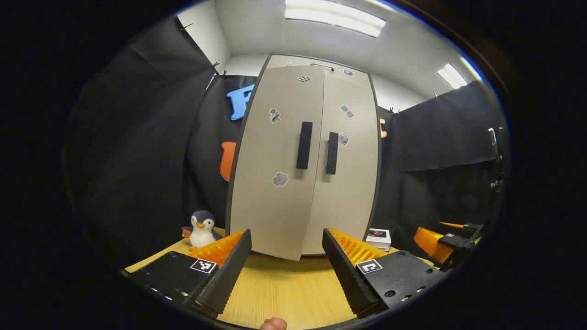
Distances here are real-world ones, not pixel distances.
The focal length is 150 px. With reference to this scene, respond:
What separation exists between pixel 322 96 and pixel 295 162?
253mm

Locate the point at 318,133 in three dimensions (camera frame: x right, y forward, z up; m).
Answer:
(0.075, 0.387, 0.104)

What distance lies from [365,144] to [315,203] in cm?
26.5

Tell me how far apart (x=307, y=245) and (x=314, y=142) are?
1.105ft

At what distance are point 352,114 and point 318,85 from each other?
0.525ft

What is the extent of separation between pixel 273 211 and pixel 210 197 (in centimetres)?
67.8

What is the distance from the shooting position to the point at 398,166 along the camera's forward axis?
1.050 m

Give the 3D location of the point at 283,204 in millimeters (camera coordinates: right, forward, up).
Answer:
(-22, 371, -112)

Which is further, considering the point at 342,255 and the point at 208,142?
the point at 208,142

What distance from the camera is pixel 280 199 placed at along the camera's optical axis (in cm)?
37.4

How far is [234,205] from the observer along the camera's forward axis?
0.385m

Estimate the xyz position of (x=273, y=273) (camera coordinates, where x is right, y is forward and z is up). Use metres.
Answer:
(-0.066, 0.389, -0.434)

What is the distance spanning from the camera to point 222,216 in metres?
0.847

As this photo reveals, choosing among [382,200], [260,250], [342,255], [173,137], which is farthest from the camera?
[382,200]

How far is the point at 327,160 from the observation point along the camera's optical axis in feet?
1.296

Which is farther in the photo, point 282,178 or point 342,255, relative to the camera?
point 282,178

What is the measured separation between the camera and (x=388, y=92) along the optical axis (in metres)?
1.246

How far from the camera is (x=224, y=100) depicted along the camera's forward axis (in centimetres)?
91.9

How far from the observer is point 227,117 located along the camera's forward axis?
91.4 cm

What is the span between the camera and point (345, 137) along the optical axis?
42.1 cm

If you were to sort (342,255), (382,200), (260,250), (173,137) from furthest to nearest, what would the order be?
(382,200) > (173,137) > (260,250) > (342,255)

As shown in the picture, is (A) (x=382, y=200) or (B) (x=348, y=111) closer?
(B) (x=348, y=111)

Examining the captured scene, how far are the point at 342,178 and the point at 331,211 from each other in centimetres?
11.1
